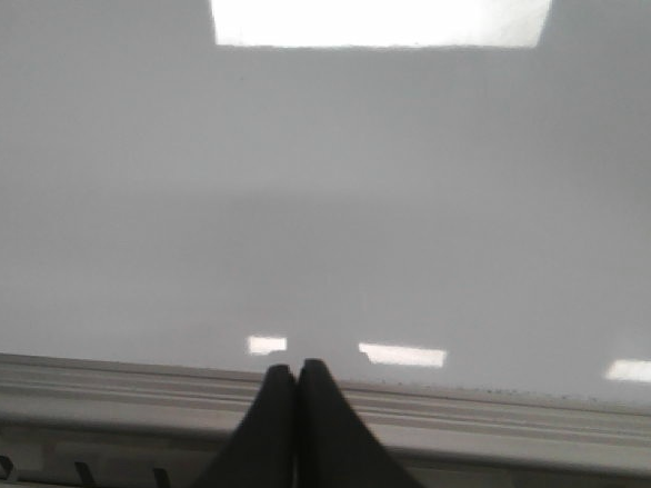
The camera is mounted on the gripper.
**Is the rail @ [497, 406] sitting left or right of the fingertips?**
right

**Depth of the rail @ [497, 406] from the viewer? Report lengths in meters.**
0.231 meters

**Operator here: in the gripper camera, should I jog up or down to aim at the rail @ [497, 406]?**
down

